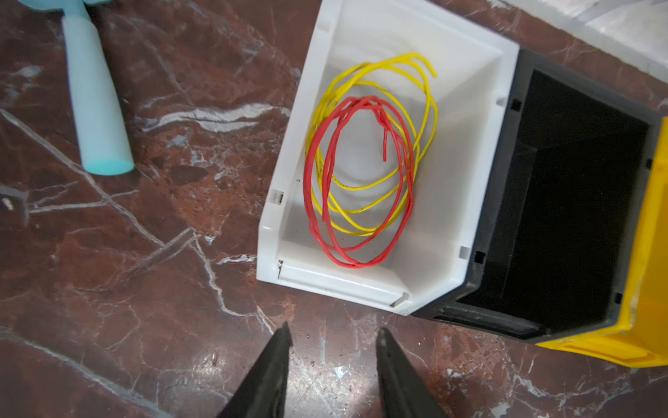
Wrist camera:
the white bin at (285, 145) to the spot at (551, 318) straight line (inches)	9.4
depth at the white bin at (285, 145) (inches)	4.8
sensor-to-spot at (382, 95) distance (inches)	7.6
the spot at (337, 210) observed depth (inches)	7.8
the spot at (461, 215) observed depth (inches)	5.6
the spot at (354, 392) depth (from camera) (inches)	8.4
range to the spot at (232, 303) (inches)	7.7
